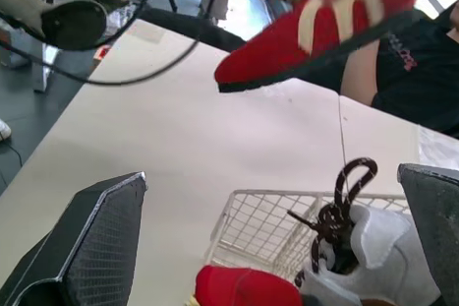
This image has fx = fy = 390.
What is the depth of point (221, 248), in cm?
40.2
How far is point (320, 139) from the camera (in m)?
0.60
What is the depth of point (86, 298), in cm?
6.6
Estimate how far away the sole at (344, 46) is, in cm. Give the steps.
Actual span ≈ 14.7 cm
Edge pixels: (230, 92), (418, 18)
Span in the image = sqrt((418 - 230)^2 + (92 - 18)^2) = 202 px
Depth = focal length * actual span / span in the image = 390 * 14.7 / 202 = 28.4 cm
